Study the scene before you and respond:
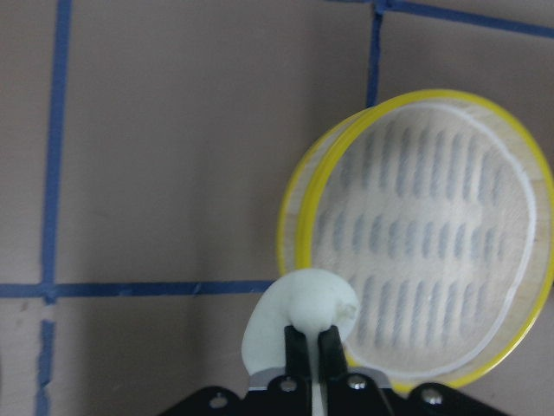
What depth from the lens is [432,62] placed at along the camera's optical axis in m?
0.356

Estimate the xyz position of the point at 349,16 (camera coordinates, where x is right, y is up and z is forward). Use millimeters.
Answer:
(58, 161, 335)

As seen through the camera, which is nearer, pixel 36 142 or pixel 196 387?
pixel 36 142

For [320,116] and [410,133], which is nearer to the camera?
[410,133]

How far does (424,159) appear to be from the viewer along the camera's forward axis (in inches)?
12.54

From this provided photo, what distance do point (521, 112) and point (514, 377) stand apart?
25.8 centimetres

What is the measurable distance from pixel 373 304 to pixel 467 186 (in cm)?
12.0

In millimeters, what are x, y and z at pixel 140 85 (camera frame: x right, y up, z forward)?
(-103, 93, 300)

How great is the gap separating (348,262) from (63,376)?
229mm

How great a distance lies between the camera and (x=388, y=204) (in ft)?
1.049

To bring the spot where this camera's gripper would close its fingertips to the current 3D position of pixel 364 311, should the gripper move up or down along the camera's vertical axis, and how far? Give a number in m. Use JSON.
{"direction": "down", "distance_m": 0.023}

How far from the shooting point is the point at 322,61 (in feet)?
1.088

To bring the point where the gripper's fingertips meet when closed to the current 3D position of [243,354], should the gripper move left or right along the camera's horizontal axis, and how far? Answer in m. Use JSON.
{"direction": "left", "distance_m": 0.027}

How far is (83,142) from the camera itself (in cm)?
29.2

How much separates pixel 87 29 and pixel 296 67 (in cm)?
15.7

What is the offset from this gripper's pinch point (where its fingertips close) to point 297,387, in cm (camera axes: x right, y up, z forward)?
(-0.7, 0.8, -4.8)

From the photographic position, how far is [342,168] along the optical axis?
31.1 cm

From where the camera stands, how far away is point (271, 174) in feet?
1.070

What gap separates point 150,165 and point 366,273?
0.615 ft

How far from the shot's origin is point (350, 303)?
169mm

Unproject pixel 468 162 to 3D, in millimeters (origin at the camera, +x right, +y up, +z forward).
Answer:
(150, 37, 318)

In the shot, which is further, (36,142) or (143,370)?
(143,370)

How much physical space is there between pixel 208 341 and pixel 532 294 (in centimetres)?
25.2

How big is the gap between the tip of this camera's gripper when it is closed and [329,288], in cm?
2.8

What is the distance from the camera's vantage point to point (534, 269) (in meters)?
0.305
